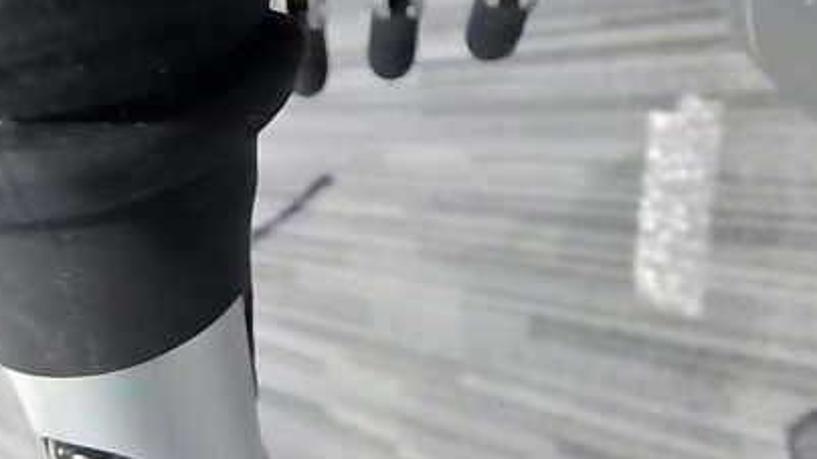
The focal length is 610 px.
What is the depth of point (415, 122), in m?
0.761
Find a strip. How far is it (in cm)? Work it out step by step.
Pixel: (678, 203)
Edge pixels: (666, 312), (689, 93)
Size in pixels = sqrt((689 - 666)^2 + (312 - 93)^2) = 220 px
True size ≈ 20.8 cm
Depth = focal length * true size / size in pixels = 610 * 20.8 / 220 = 57.7 cm
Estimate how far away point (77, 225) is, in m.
0.062
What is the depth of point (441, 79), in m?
0.740
